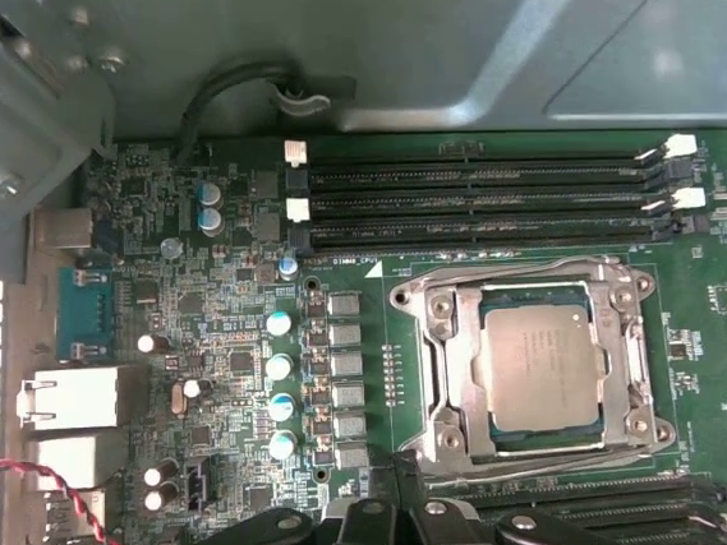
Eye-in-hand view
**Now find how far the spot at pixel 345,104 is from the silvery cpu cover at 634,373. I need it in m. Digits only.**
0.143

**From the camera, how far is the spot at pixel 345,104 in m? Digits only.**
0.181

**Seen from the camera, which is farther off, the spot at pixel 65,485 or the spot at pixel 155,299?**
spot at pixel 155,299

